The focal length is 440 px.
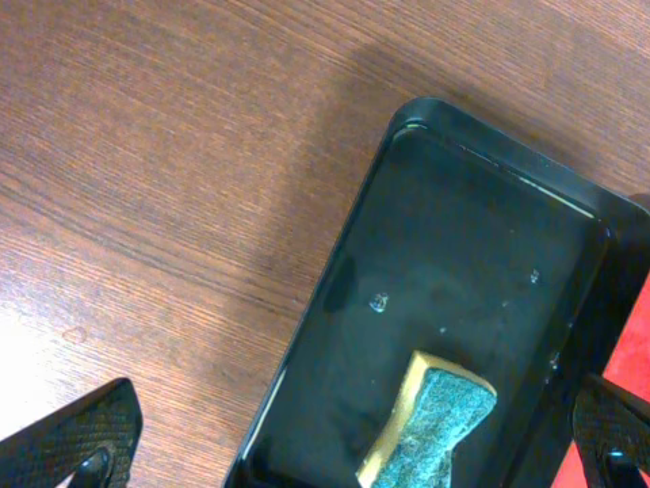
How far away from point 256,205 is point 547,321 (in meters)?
0.213

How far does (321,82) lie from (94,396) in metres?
0.241

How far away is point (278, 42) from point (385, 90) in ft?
0.243

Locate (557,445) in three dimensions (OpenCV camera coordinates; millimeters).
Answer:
(148, 128, 267)

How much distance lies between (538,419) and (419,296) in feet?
0.389

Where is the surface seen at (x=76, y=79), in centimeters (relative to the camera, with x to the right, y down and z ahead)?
(-14.9, -9.9, 27.5)

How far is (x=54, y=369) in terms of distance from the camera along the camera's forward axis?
11.01 inches

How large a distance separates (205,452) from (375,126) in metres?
0.237

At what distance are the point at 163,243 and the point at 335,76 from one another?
15.1cm

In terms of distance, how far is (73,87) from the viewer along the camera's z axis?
275 millimetres

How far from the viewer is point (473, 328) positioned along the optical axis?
29.1cm

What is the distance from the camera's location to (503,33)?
11.39 inches

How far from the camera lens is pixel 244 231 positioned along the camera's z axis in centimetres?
28.3

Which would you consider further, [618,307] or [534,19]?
[534,19]

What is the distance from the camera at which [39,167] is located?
0.903ft

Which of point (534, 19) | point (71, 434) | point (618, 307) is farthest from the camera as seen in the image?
point (534, 19)

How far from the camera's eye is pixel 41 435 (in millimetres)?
72

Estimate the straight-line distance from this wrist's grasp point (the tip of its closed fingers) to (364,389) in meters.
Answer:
0.205

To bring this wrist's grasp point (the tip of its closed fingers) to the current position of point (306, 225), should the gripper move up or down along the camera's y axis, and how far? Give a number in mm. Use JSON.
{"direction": "up", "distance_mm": 46}

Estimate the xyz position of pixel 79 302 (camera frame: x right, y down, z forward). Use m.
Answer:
(-0.149, 0.036, 0.279)

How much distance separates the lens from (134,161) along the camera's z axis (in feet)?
0.912

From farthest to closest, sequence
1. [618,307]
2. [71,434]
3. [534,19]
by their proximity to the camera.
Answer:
[534,19] → [618,307] → [71,434]

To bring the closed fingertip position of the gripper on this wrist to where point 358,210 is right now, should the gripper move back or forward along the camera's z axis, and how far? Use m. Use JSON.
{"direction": "forward", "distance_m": 0.187}

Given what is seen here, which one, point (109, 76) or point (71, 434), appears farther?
point (109, 76)

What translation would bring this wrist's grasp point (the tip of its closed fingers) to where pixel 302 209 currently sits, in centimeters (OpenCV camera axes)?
(-2.0, -5.6, 19.0)

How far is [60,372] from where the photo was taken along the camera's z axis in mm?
280
